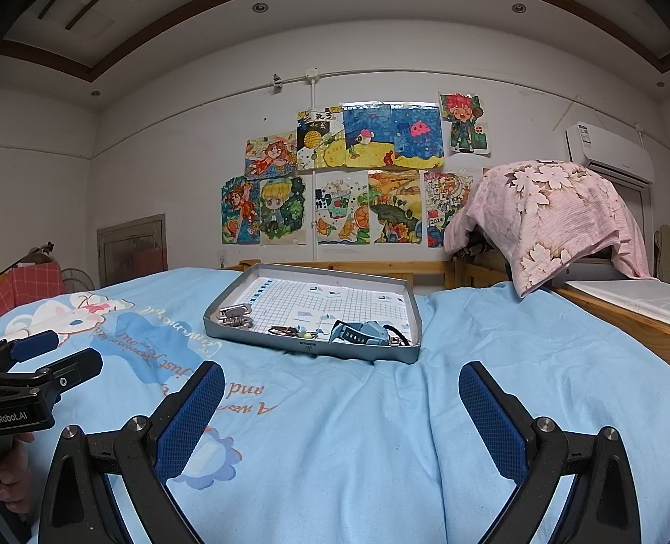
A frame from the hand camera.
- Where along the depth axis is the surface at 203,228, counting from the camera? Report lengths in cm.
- 149.4 cm
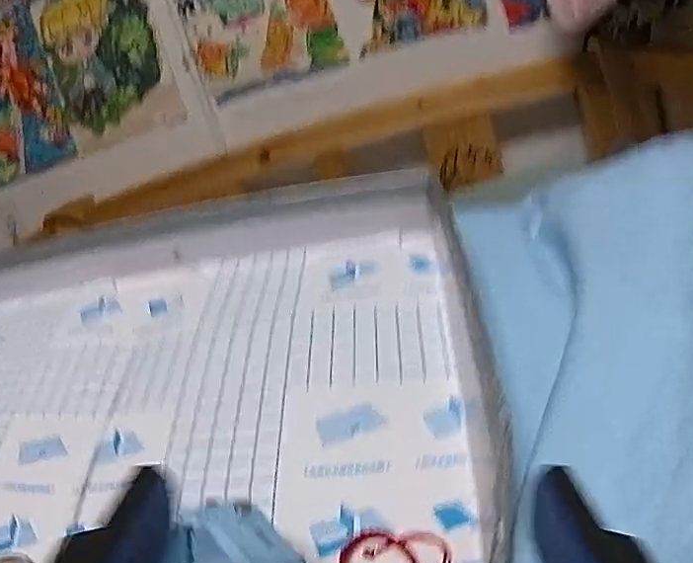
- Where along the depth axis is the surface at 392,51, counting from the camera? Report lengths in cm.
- 98.6 cm
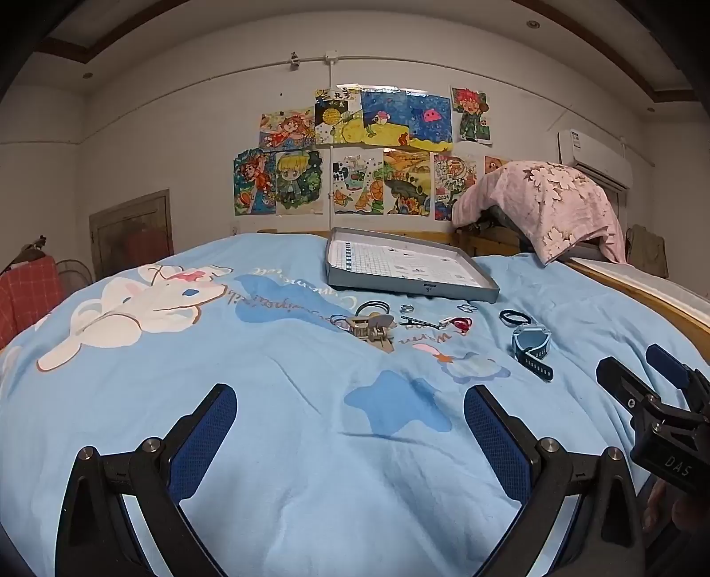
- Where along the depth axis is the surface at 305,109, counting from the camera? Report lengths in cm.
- 115.6 cm
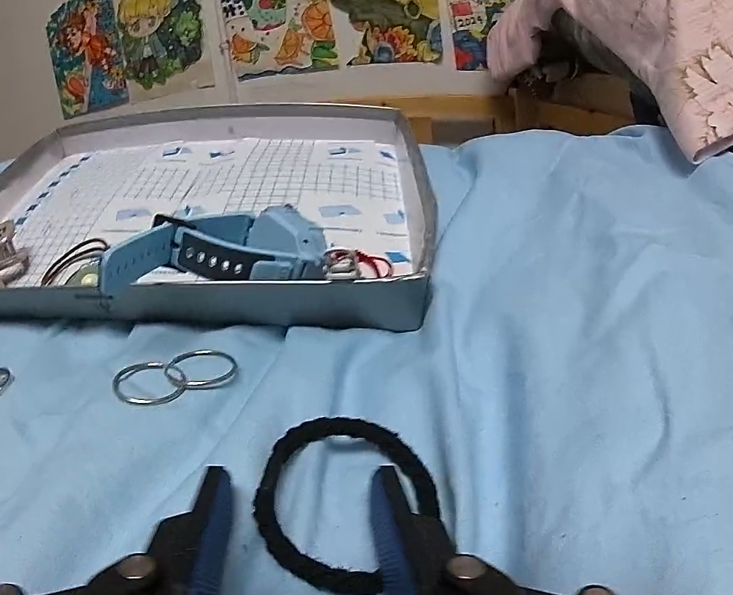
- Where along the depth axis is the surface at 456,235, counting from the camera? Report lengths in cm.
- 25.2 cm
